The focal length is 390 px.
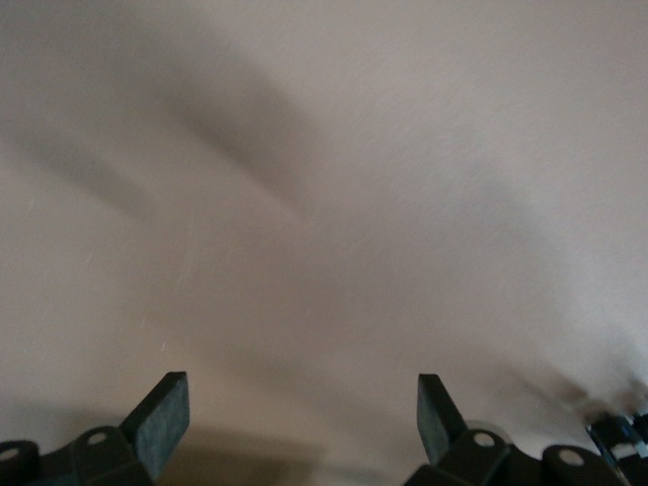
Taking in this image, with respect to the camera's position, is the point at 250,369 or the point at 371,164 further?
the point at 250,369

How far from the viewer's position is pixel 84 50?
18.2 centimetres

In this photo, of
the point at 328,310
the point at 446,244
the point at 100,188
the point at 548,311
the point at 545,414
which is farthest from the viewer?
the point at 545,414

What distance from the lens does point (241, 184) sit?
0.226 meters

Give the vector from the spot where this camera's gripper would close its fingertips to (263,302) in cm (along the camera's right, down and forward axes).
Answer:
(-3.4, -2.4, 10.9)

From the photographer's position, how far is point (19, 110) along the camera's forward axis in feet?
0.636

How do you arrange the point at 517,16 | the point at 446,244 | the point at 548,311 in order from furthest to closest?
the point at 548,311 → the point at 446,244 → the point at 517,16

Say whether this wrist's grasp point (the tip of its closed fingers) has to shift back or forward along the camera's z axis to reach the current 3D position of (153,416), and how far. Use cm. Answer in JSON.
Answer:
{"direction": "back", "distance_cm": 4.3}

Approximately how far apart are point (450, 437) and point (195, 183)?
181 millimetres

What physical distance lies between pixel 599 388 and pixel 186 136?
0.415 meters

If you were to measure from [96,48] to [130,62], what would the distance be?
15 mm

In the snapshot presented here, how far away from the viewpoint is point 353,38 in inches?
7.51

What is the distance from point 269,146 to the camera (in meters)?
0.216

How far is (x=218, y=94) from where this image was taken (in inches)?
7.82

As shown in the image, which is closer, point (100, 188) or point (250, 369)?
point (100, 188)

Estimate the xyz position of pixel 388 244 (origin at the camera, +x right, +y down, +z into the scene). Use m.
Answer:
(0.040, -0.002, 0.257)

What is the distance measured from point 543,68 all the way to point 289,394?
29.1 cm

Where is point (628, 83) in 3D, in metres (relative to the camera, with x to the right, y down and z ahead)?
(0.166, -0.090, 0.215)

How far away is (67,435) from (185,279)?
0.670ft

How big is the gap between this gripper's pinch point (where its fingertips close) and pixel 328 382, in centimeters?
17.0

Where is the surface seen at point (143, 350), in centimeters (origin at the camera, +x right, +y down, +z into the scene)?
(-13.6, 7.6, 28.8)

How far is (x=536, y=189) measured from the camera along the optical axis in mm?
246

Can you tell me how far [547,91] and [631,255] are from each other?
15.2 centimetres

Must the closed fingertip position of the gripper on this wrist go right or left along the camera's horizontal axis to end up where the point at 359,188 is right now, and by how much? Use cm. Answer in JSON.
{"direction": "right", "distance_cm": 3.0}

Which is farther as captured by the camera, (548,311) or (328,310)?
(548,311)

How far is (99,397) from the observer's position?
0.310 m

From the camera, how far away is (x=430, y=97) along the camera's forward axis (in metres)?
0.209
